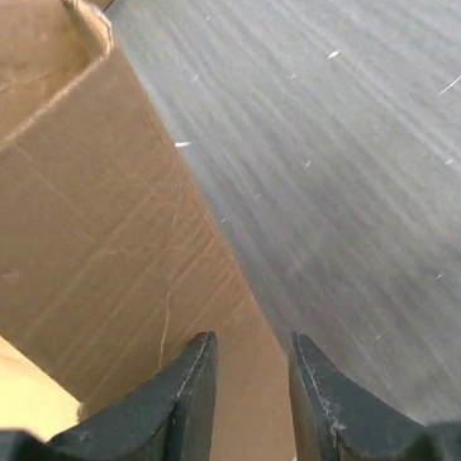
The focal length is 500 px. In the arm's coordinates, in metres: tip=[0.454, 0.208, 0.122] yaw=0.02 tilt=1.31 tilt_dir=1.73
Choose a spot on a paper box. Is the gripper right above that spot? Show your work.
Paper box: pixel (63, 242)
Spot straight below the gripper: (350, 396)
Gap right in the picture ≈ -0.012 m
Gap up in the picture ≈ 0.006 m
Picture right, in the arm's axes = (cos(yaw), sin(yaw)) = (cos(0.02), sin(0.02)) = (1.000, 0.020)
Picture up, in the arm's axes = (-sin(yaw), cos(yaw)) = (-0.020, 1.000)
Move = gap right * picture right + gap up * picture up = -0.012 * (1.000, 0.020) + 0.006 * (-0.020, 1.000) = (-0.012, 0.006) m
New position = tip + move = (0.454, 0.208) + (-0.012, 0.006) = (0.442, 0.214) m
Length of the move = sqrt((-0.012)^2 + 0.006^2) = 0.013 m
Lined up (within 0.02 m)? 0.013 < 0.02, so yes
